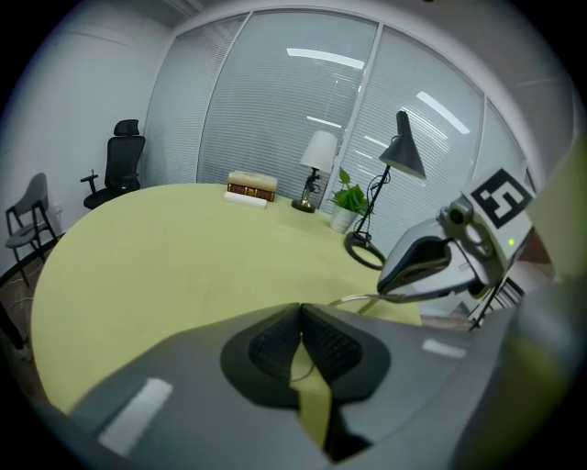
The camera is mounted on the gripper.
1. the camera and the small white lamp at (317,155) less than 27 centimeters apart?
nope
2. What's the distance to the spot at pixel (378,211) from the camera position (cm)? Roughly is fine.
Close to 84 centimeters.
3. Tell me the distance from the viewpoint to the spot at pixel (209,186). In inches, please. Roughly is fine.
The camera is 24 inches from the spot at pixel (209,186).
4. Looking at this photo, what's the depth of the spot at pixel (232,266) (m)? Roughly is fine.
It's roughly 0.22 meters from the lens.
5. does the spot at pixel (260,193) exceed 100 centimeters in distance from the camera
nope
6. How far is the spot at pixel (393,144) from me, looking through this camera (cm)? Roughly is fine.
Close to 29 centimeters.
